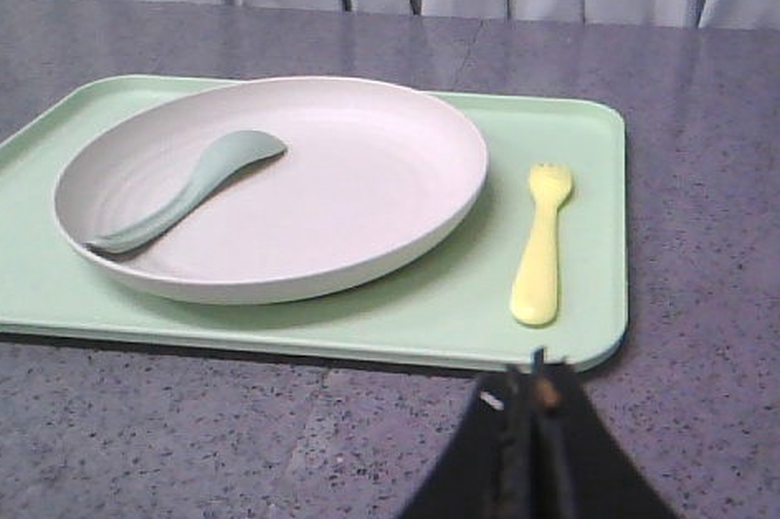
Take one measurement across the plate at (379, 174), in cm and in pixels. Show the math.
Actual span: about 21.7 cm
Opposite edges: (55, 210), (487, 171)
Apparent span = sqrt((487 - 55)^2 + (210 - 171)^2) = 434 px
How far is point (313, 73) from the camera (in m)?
0.639
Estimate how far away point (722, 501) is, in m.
0.299
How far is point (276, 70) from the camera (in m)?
0.644
